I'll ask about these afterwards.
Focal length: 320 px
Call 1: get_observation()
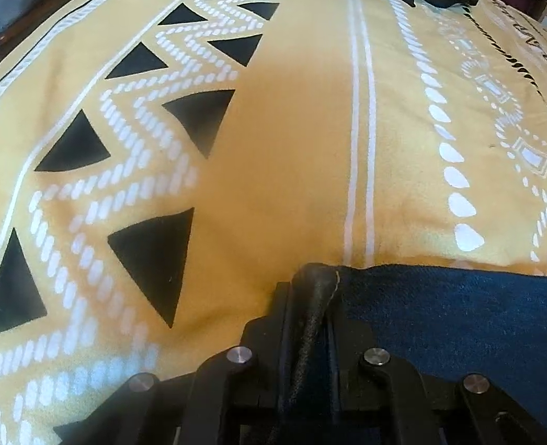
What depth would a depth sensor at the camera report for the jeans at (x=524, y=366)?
3.8 inches

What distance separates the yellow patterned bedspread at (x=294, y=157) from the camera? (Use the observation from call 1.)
5.6 inches

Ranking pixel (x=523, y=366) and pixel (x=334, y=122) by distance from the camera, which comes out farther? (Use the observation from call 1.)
Pixel (x=334, y=122)

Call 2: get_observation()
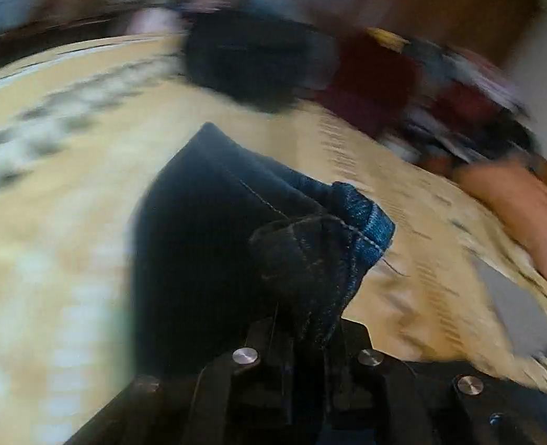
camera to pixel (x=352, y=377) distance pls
2.9 inches

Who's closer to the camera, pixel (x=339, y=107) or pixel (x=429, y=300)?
Pixel (x=429, y=300)

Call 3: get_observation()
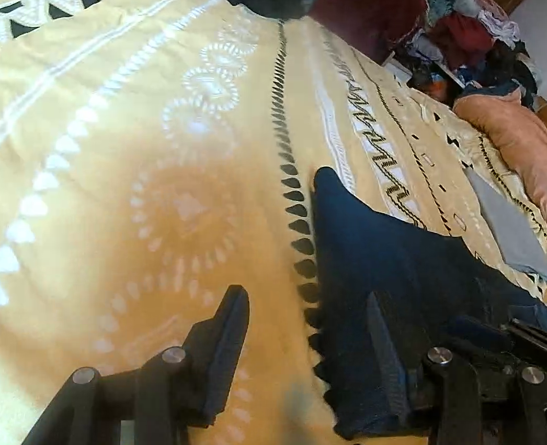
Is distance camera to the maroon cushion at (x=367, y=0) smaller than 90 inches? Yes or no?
Yes

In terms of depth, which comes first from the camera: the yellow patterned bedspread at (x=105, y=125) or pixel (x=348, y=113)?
The yellow patterned bedspread at (x=105, y=125)

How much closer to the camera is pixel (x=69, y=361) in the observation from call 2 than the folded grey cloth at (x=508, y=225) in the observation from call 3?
21.0 inches

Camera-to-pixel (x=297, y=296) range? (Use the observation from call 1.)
4.1 inches

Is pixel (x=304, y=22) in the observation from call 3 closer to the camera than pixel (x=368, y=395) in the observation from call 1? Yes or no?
No

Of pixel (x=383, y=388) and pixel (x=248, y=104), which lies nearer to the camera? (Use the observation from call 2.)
Pixel (x=383, y=388)

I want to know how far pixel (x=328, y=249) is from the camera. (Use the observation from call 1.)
4.8 inches

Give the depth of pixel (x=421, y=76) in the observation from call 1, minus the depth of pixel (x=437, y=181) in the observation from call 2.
-47.8 inches

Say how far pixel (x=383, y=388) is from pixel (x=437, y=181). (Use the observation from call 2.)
61.5 inches

